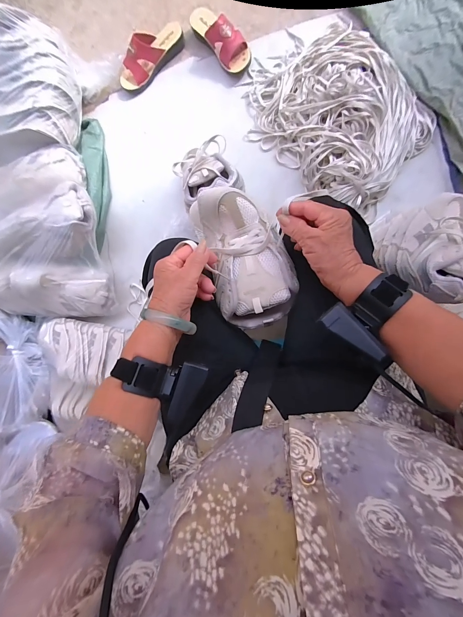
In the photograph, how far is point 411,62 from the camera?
2.370 feet

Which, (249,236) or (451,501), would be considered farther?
(249,236)

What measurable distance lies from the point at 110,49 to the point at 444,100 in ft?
3.321

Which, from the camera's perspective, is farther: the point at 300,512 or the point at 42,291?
the point at 42,291

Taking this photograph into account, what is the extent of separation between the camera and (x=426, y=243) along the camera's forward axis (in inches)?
17.79

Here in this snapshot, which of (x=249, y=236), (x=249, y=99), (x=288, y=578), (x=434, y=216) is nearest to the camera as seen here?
(x=288, y=578)

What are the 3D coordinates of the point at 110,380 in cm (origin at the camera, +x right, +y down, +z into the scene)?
(-12.3, 7.4, 27.9)

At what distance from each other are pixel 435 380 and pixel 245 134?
802 millimetres

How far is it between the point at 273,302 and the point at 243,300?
0.135ft

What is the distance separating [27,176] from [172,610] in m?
0.906

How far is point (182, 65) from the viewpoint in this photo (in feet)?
2.697

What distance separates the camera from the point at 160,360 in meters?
0.295

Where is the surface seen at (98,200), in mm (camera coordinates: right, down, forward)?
(-406, -331, 835)

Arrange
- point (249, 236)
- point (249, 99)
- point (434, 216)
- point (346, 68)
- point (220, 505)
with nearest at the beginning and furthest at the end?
point (220, 505) < point (249, 236) < point (434, 216) < point (346, 68) < point (249, 99)

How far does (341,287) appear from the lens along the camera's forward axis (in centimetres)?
29.6

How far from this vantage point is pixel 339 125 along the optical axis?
2.273ft

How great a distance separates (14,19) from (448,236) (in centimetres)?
118.0

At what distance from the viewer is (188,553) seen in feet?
0.534

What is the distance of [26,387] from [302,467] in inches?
33.24

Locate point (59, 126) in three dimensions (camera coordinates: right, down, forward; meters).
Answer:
(-0.484, -0.513, 0.770)

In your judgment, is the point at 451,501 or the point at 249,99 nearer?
the point at 451,501

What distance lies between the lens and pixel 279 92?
0.756 meters

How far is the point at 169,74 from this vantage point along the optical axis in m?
0.835
